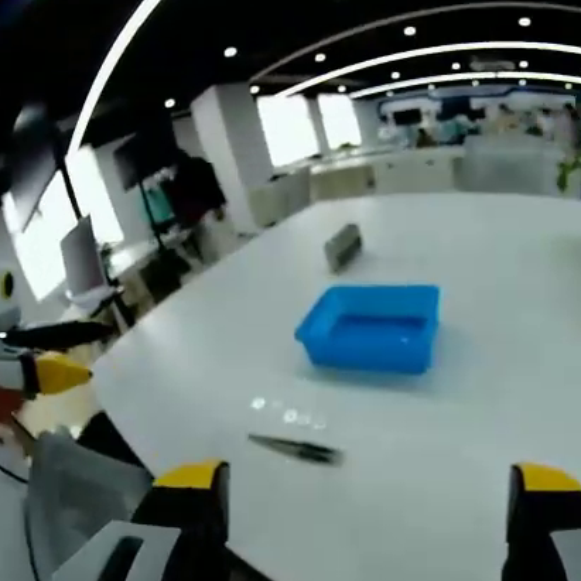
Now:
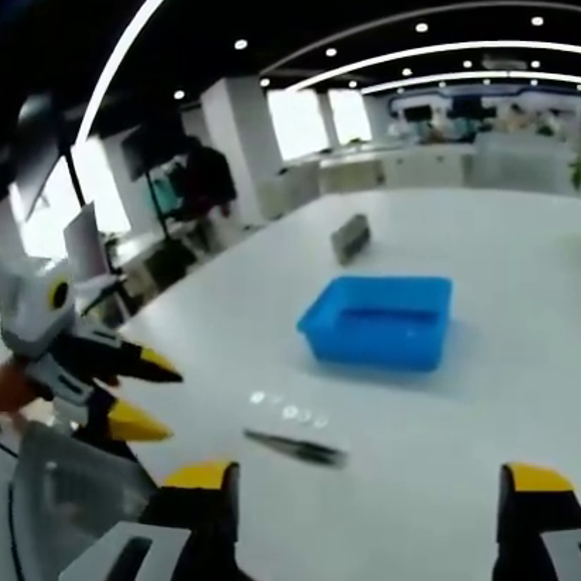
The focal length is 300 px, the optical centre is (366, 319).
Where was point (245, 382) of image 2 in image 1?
[245, 388]
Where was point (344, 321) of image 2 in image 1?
[339, 329]
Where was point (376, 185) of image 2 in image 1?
[367, 191]
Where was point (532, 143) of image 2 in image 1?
[520, 144]
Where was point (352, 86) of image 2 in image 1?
[341, 91]
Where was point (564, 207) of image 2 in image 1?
[551, 208]
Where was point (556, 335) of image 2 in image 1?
[541, 336]
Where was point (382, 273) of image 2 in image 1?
[374, 282]
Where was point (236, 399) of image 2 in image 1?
[238, 405]
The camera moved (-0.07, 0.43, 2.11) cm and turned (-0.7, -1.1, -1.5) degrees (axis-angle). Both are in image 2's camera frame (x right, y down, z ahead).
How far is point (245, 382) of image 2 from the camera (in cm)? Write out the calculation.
Same point in image 1: (245, 388)
Lens distortion: too large to triangulate
Depth ~ 36.5 cm
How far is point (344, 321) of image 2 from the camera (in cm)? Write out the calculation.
Same point in image 1: (339, 329)
Lens distortion: small
Without the rotation = (339, 329) rotated by (0.7, 1.1, 1.5) degrees = (345, 325)
Parallax in y = 325 - 321 = 4 px, too small to triangulate
Depth ~ 42.8 cm
